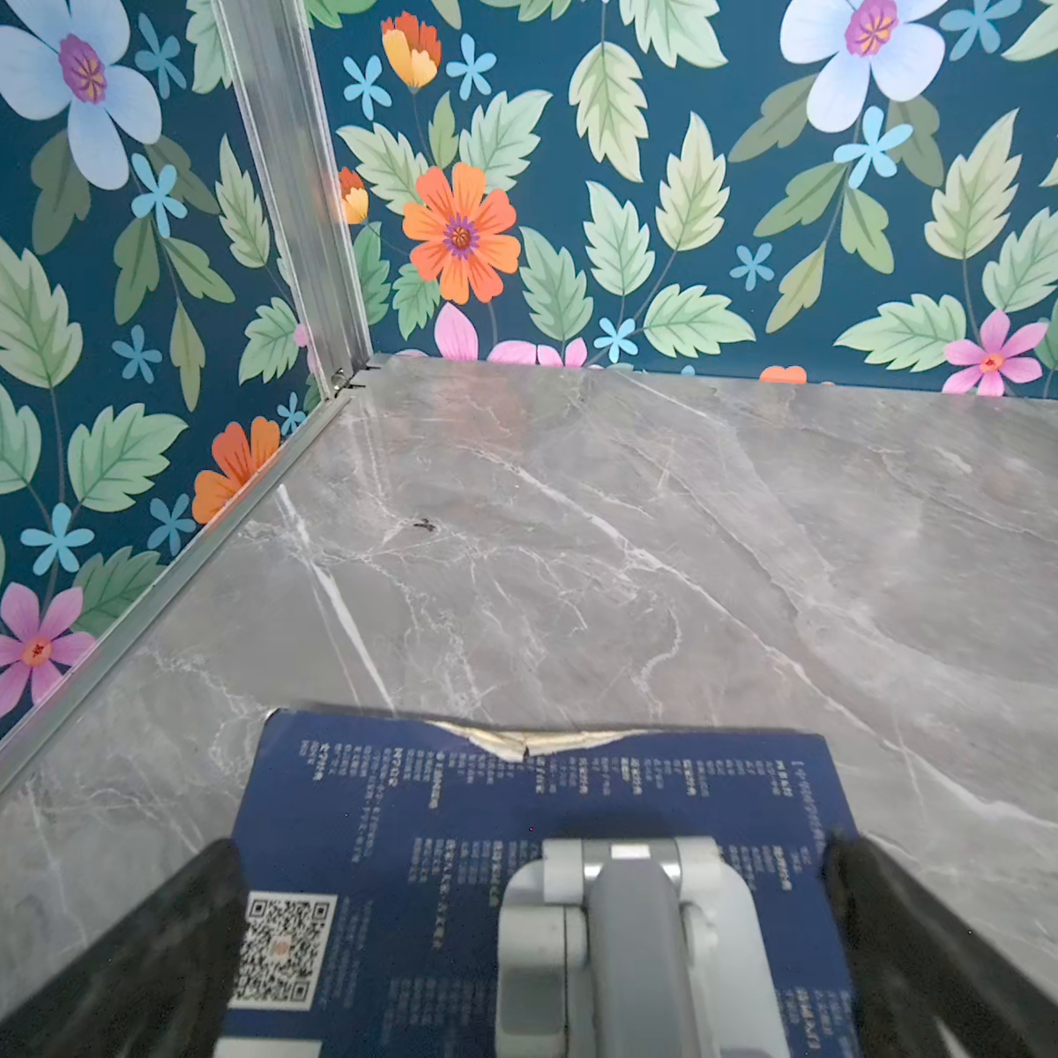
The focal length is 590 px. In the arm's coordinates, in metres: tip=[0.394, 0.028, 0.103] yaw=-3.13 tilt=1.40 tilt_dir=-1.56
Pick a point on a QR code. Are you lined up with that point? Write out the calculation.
QR code: pixel (287, 935)
Spot straight below the gripper: (548, 1019)
Error right in the image ≈ -0.069 m
Error up in the image ≈ 0.023 m
Image right, in the arm's axes = (cos(yaw), sin(yaw)) = (cos(-3.13), sin(-3.13)) = (-1.000, -0.012)
Image up, in the arm's axes = (-sin(yaw), cos(yaw)) = (0.012, -1.000)
Move = error right × image right + error up × image up = -0.069 × (-1.000, -0.012) + 0.023 × (0.012, -1.000) = (0.069, -0.022) m
New position = tip + move = (0.394, 0.028) + (0.069, -0.022) = (0.463, 0.006) m
Length of the move = √(0.069² + (-0.022)²) = 0.072 m
Lined up (within 0.02 m)? 0.072 ≥ 0.02, so no
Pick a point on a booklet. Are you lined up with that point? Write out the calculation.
Booklet: pixel (393, 817)
Spot straight below the gripper: (548, 1019)
Error right in the image ≈ -0.045 m
Error up in the image ≈ 0.052 m
Image right, in the arm's axes = (cos(yaw), sin(yaw)) = (cos(-3.13), sin(-3.13)) = (-1.000, -0.012)
Image up, in the arm's axes = (-sin(yaw), cos(yaw)) = (0.012, -1.000)
Move = error right × image right + error up × image up = -0.045 × (-1.000, -0.012) + 0.052 × (0.012, -1.000) = (0.046, -0.051) m
New position = tip + move = (0.394, 0.028) + (0.046, -0.051) = (0.440, -0.023) m
Length of the move = √(0.046² + (-0.051)²) = 0.069 m
Lined up (within 0.02 m)? 0.069 ≥ 0.02, so no
